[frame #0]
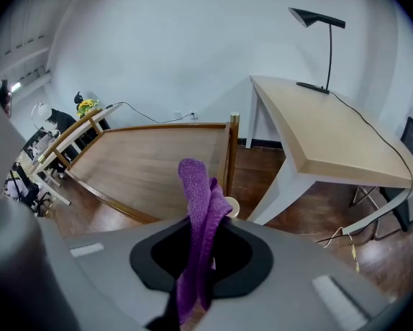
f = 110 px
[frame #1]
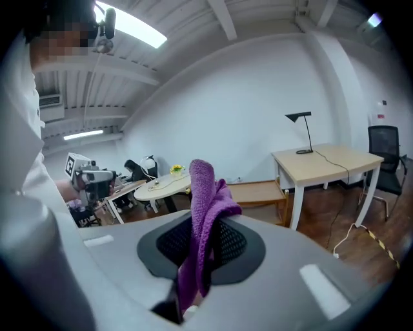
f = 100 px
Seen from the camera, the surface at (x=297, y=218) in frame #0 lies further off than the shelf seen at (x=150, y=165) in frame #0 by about 385 millimetres.
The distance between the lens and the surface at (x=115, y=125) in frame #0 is 1523 millimetres.
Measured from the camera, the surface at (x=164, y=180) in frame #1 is 1245 millimetres away.
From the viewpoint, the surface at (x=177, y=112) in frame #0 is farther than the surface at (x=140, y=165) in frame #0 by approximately 865 millimetres.
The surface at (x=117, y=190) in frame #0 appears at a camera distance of 190 millimetres.
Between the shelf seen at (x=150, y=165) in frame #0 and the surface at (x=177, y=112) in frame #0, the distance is 1066 millimetres.
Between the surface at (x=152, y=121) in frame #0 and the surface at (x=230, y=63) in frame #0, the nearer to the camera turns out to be the surface at (x=230, y=63) in frame #0.
